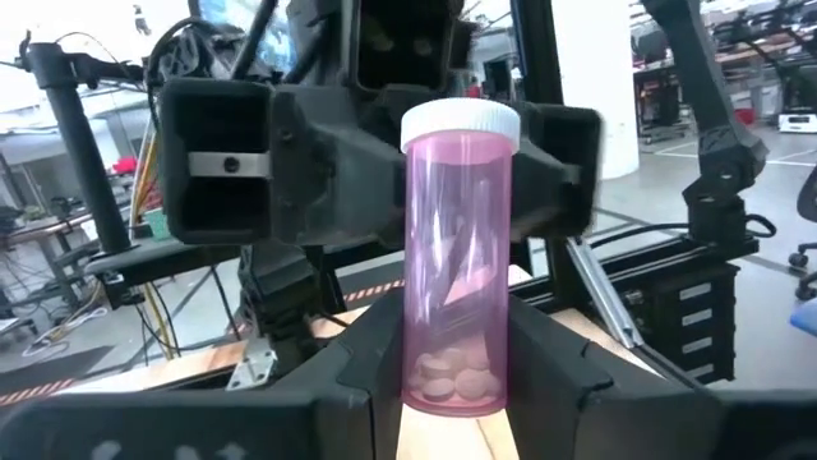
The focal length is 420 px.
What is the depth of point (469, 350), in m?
0.09
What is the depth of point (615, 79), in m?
3.98
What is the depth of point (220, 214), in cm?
17.0
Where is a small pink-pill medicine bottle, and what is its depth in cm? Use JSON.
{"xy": [461, 129], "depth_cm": 8.6}
